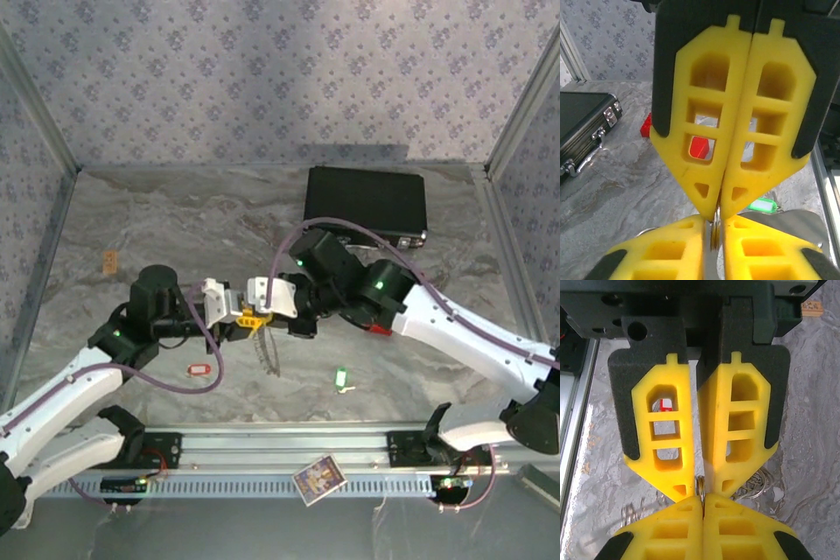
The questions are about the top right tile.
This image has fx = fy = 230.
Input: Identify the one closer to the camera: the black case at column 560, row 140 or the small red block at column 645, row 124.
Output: The black case
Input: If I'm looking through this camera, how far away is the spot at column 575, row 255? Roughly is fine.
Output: ~323 millimetres
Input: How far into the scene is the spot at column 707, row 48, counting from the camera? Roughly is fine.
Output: ~62 millimetres
